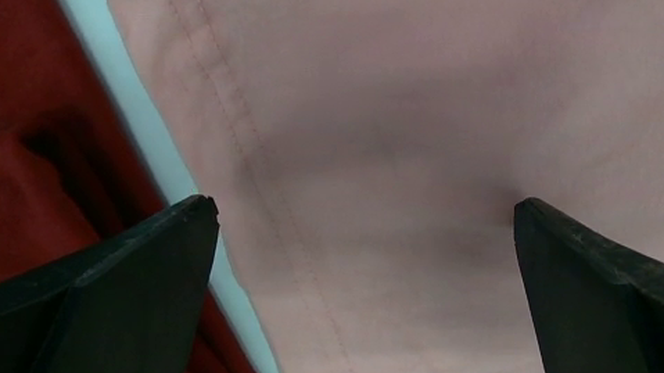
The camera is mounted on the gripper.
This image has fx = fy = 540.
What's the distance between the gripper's fingertips and the pink cloth at pixel (585, 32)? Give it in centimetres. Answer in a sentence.
The straight-line distance between the gripper tips and the pink cloth at pixel (585, 32) is 7.2 cm.
